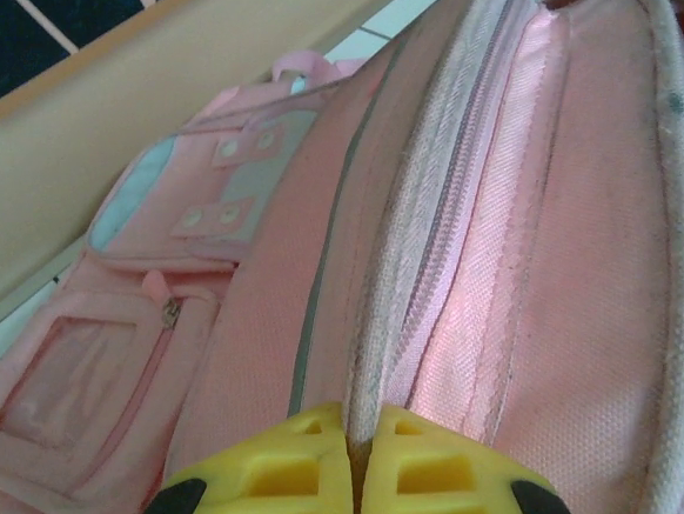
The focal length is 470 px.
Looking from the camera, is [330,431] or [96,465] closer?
[330,431]

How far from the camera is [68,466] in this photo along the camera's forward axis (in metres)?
0.264

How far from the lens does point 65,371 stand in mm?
303

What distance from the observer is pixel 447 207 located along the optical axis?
9.9cm

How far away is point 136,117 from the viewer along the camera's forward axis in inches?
15.62

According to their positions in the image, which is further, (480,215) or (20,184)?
(20,184)

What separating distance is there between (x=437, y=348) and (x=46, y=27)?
0.358 m

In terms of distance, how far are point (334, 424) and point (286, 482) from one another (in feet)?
0.044

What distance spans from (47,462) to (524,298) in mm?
291

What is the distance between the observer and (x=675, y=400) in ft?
0.284

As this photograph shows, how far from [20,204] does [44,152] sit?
0.044m

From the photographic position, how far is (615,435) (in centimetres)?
9.0

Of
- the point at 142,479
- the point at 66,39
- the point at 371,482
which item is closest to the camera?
the point at 371,482

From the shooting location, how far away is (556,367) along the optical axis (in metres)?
0.101

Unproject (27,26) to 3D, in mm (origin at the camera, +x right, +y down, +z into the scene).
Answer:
(-209, -153, 308)

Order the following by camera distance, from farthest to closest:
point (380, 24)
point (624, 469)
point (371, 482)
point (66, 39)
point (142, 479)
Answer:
point (380, 24) → point (66, 39) → point (142, 479) → point (624, 469) → point (371, 482)

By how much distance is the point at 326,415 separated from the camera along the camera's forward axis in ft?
0.282

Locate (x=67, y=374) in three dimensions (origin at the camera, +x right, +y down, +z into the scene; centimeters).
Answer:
(-18.0, 7.7, 30.1)

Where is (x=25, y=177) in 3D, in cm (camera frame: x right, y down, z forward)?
(-23.9, -6.0, 34.8)

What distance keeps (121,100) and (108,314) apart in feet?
0.594

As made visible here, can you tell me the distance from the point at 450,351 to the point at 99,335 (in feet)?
0.925

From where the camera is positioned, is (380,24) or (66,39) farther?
(380,24)

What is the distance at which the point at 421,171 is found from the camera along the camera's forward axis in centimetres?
9.5
